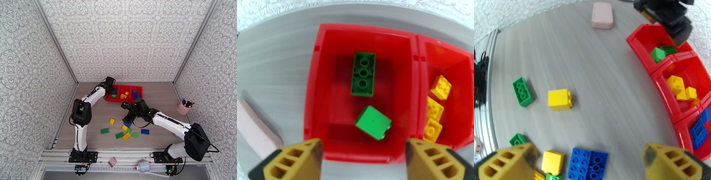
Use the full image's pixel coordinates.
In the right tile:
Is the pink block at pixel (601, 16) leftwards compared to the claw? no
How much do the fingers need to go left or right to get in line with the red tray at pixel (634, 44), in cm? 10.8 centimeters to the right
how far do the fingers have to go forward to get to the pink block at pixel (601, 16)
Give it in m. 0.367 meters
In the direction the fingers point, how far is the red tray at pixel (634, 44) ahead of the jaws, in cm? 25.1 centimeters
